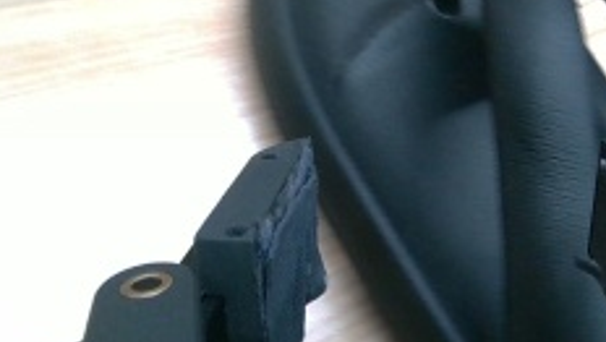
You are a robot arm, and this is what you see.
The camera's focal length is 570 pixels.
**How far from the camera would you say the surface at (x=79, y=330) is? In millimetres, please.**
144 millimetres

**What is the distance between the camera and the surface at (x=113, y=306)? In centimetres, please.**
7.0 centimetres

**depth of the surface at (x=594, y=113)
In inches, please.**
5.1 inches

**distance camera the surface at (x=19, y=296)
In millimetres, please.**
145 millimetres

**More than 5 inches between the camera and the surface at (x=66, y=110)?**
yes

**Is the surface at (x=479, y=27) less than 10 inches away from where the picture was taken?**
yes

